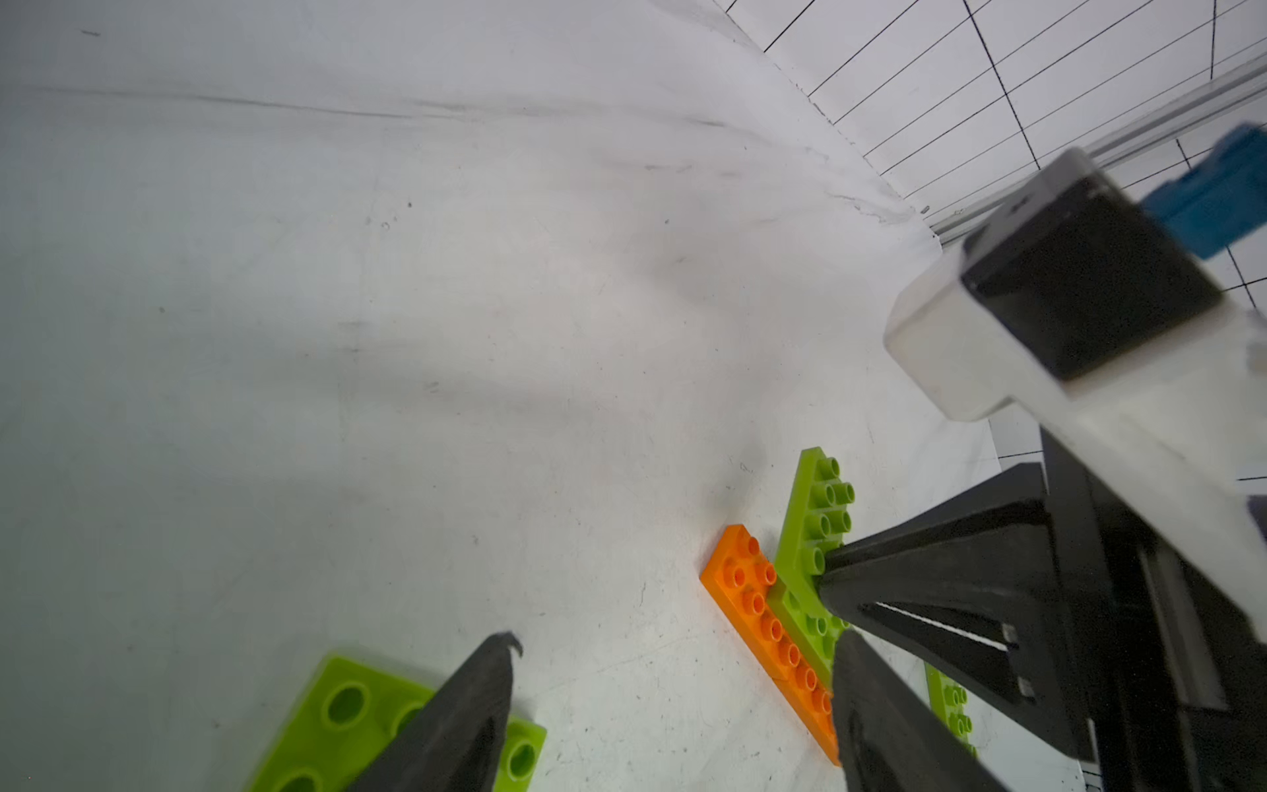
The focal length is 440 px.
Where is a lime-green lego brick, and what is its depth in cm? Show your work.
Location: (815, 523)
Opposite edges: (805, 657), (815, 447)
Span in the image = √((815 - 805)² + (657 - 447)²) = 210 px
True span ≈ 9.4 cm
Distance = focal length · true span / span in the image = 440 · 9.4 / 210 = 19.7 cm
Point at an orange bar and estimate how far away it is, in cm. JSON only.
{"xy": [736, 579], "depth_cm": 20.3}
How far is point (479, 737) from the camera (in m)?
0.081
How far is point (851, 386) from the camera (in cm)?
35.8
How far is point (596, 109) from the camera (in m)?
0.232
